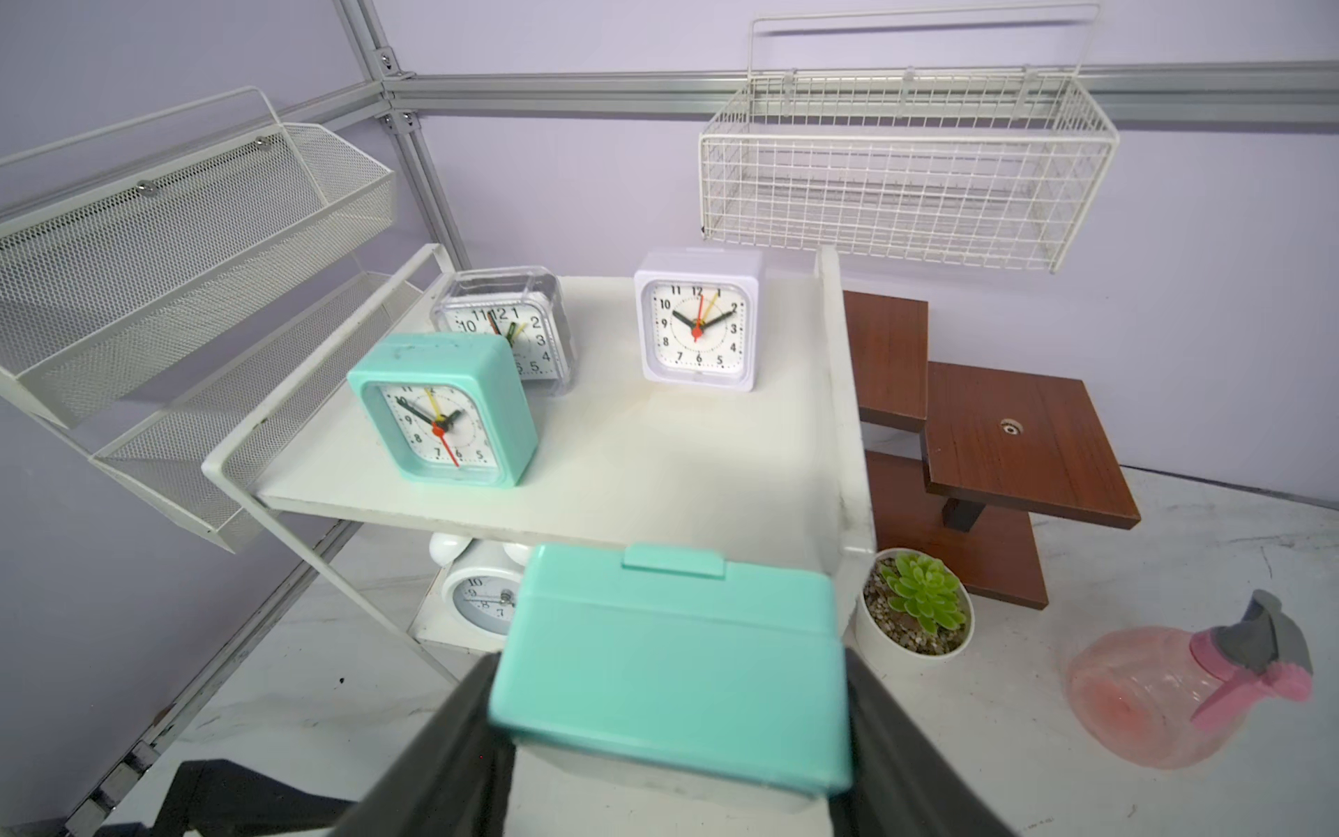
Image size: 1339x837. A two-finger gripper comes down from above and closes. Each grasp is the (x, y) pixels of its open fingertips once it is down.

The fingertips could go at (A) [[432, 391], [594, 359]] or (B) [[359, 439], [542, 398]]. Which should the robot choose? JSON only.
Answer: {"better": "B", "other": "finger_hits_object"}

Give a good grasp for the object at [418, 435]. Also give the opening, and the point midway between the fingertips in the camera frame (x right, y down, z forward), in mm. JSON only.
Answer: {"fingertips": [[363, 432], [539, 391]], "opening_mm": 78, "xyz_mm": [-94, 1, 212]}

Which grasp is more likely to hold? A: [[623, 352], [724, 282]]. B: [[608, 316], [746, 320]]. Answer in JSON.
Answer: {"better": "A", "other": "finger_hits_object"}

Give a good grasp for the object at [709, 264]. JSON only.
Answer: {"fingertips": [[620, 325], [787, 322]]}

